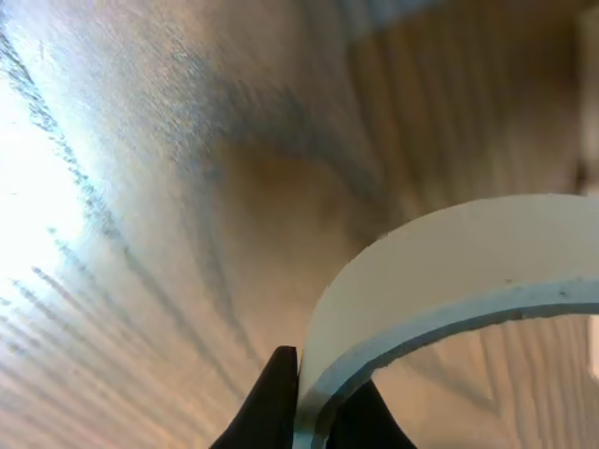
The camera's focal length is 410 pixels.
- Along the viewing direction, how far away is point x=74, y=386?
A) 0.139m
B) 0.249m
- A)
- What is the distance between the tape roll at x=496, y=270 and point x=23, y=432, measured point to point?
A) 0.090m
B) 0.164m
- B)
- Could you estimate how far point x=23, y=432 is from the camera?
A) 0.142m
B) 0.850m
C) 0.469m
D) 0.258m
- A)
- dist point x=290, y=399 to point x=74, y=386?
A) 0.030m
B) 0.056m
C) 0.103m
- C)
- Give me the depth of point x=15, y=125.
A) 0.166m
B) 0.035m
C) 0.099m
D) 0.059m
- C)
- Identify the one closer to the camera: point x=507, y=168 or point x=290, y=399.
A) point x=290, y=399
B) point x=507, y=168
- A)
